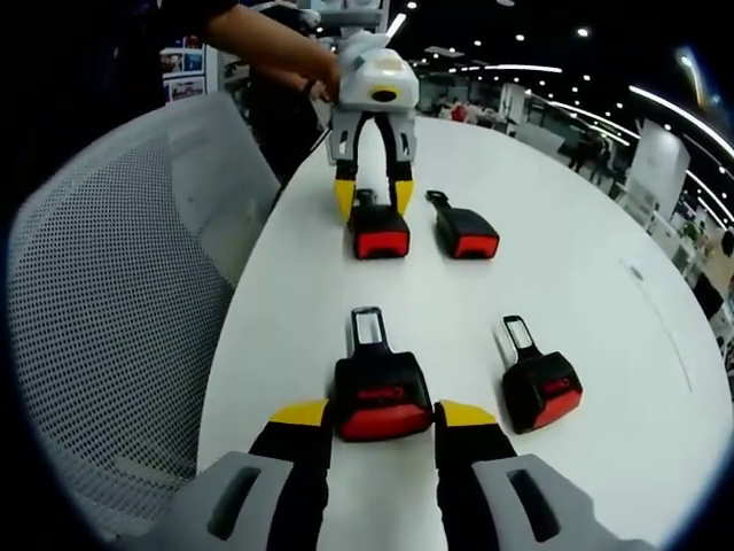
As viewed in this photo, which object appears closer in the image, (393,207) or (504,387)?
(504,387)

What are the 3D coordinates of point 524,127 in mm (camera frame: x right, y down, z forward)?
(1041, -1081, 1192)

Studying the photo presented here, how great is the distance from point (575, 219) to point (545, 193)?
0.113 metres

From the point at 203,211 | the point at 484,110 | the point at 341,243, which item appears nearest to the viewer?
the point at 341,243

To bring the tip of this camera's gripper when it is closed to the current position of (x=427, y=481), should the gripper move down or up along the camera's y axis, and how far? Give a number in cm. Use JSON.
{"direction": "down", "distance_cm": 4.9}

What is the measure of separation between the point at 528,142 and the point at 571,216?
127.4cm

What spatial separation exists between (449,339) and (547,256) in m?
0.205

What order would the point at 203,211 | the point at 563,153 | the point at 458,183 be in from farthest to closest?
the point at 563,153 → the point at 458,183 → the point at 203,211

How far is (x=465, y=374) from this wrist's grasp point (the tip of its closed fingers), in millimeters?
63

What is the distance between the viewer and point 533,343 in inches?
5.86

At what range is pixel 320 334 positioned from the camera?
0.554ft

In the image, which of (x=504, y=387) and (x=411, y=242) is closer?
(x=504, y=387)

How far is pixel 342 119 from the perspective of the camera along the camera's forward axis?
22.1 cm

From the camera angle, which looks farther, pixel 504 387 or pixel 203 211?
pixel 203 211

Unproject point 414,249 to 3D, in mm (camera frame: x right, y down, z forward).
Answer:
(40, -34, 244)

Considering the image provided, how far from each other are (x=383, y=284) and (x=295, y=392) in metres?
0.114

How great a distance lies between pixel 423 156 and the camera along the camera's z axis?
508 mm

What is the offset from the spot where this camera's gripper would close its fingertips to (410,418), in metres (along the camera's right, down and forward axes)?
(0.014, 0.006, -0.018)

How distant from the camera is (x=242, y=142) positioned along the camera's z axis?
0.266m

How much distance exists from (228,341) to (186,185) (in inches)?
9.50

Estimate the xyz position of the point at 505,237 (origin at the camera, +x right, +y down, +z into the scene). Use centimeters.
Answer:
(16.7, -6.0, 27.7)

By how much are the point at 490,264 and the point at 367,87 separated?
0.705ft

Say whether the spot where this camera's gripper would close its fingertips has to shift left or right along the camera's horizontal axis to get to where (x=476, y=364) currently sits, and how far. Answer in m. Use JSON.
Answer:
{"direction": "right", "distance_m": 0.068}

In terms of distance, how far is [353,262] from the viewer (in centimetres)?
22.5

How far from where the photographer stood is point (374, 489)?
97mm

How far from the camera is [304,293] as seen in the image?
0.196 metres

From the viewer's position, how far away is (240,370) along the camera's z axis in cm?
14.2
